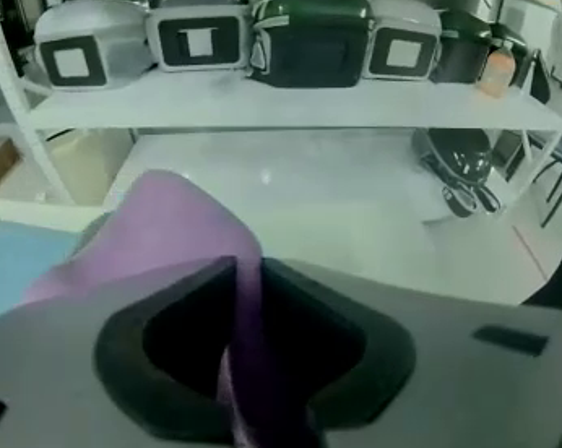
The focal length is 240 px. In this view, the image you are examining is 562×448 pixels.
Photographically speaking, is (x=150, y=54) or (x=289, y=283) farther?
(x=150, y=54)

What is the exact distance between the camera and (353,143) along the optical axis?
1172mm

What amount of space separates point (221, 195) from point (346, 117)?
0.593m

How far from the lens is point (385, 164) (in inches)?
43.20

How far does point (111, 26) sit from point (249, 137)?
83.0cm

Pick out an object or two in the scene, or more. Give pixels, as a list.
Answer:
- cloth (163, 236)

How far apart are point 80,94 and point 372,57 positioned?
867mm

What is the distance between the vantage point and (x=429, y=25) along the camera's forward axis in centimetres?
52.5

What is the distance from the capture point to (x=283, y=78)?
0.533 metres

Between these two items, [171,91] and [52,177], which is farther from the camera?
[52,177]

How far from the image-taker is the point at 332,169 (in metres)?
1.068

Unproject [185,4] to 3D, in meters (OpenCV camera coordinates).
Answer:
(-0.240, -0.557, 0.429)

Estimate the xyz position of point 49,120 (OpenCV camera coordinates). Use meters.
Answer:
(-0.603, -0.225, 0.431)

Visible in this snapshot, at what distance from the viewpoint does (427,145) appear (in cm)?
104.0

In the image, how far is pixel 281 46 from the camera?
46.3 centimetres

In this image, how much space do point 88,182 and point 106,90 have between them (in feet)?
1.786

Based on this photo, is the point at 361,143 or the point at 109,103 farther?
the point at 361,143

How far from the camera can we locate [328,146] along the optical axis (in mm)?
1151
